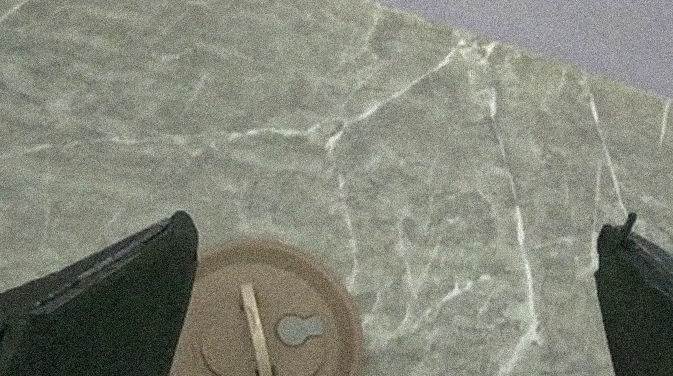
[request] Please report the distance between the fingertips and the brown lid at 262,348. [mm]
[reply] 239 mm
